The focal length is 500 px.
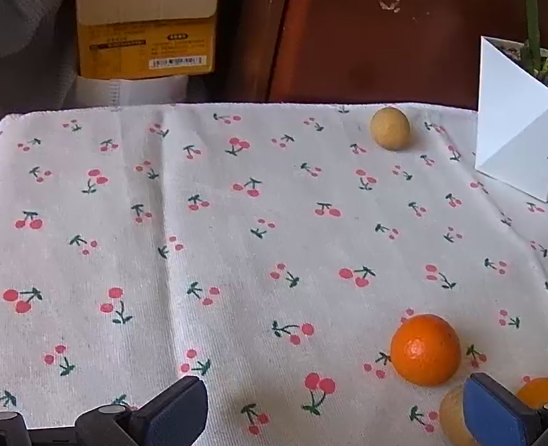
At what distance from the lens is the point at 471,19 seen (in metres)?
0.306

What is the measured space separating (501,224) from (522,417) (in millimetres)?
205

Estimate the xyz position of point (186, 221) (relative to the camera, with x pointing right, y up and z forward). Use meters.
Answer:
(-0.042, 0.001, 0.238)

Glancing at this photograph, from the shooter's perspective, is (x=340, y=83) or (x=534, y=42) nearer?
(x=534, y=42)

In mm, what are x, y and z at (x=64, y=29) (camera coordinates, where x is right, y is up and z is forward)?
(-198, 179, 408)

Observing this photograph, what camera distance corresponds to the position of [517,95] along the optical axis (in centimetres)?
27.5

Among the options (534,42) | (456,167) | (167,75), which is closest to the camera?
(534,42)

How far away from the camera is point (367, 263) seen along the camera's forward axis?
239mm

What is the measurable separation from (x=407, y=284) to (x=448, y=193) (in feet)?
0.296

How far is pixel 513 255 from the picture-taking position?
0.844 feet

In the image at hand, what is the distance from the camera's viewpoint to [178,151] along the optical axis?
0.274 m

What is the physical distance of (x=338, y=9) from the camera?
29.4cm

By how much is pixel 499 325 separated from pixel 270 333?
0.372 feet

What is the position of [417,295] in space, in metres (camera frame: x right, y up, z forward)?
(0.067, -0.034, 0.227)

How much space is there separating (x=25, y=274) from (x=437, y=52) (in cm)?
29.3

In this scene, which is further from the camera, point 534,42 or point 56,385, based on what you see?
point 534,42

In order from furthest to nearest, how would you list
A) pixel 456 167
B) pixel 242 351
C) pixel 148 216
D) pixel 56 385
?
1. pixel 456 167
2. pixel 148 216
3. pixel 242 351
4. pixel 56 385

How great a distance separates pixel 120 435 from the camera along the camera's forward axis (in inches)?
3.34

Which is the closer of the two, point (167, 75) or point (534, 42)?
point (534, 42)

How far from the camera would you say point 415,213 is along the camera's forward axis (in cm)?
27.4

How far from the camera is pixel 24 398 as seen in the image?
159 mm

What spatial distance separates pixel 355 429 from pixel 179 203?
0.450ft

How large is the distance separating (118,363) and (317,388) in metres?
0.078
